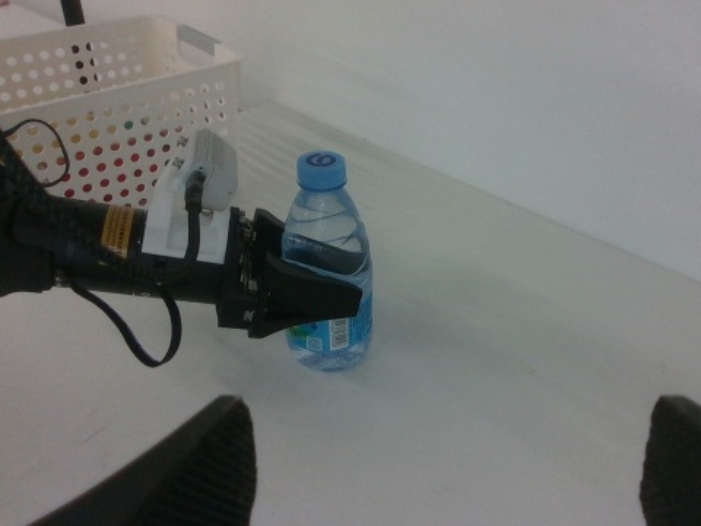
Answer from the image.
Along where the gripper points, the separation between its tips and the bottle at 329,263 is 31.6 centimetres.
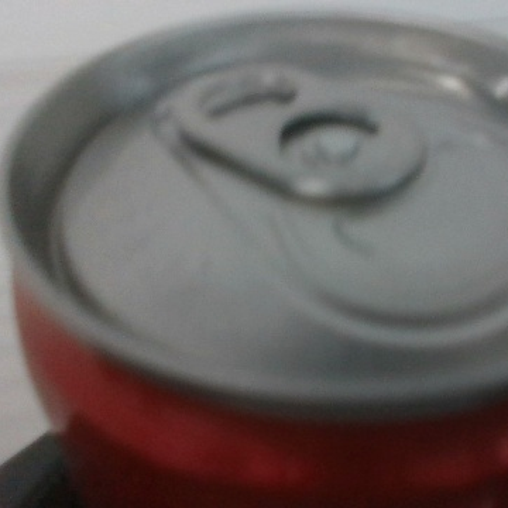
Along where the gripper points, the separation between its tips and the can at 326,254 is 17.4 centimetres.
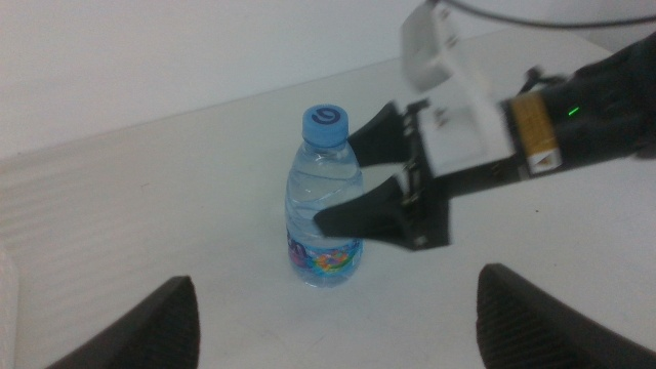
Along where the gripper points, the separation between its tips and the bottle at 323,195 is 21.8 centimetres.
